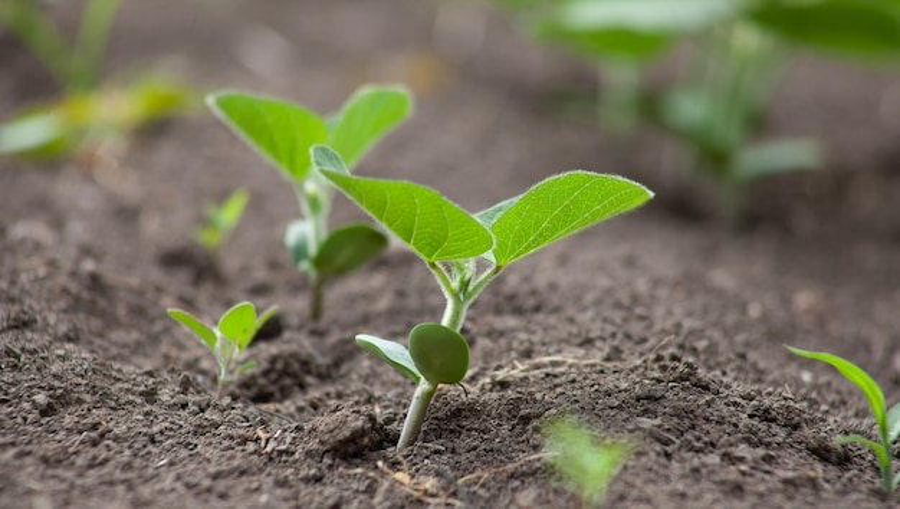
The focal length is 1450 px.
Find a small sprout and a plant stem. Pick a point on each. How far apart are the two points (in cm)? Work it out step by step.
Small sprout: pixel (467, 252), depth ≈ 31.1 cm
Plant stem: pixel (416, 414), depth ≈ 32.8 cm
Gap across the image ≈ 3.8 cm
Depth gap = 32.8 - 31.1 = 1.7 cm
Total distance = sqrt(gap across the image^2 + depth gap^2) = sqrt(3.8^2 + 1.7^2) = 4.2 cm
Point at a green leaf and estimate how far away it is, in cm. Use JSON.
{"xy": [417, 216], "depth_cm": 30.7}
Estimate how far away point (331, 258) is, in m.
0.387
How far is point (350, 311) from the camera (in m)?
0.428
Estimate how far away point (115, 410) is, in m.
0.338
